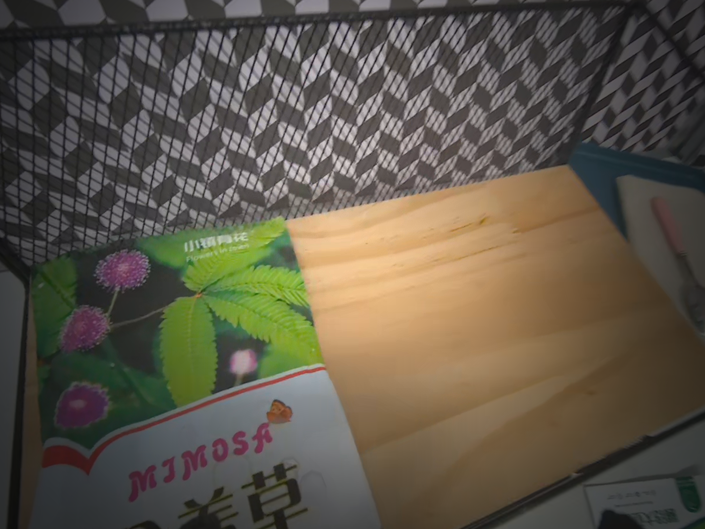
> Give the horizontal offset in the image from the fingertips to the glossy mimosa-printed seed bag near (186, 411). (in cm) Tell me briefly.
From here, 7.3 cm to the left.
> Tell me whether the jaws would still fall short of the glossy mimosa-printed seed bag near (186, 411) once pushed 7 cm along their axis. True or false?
False
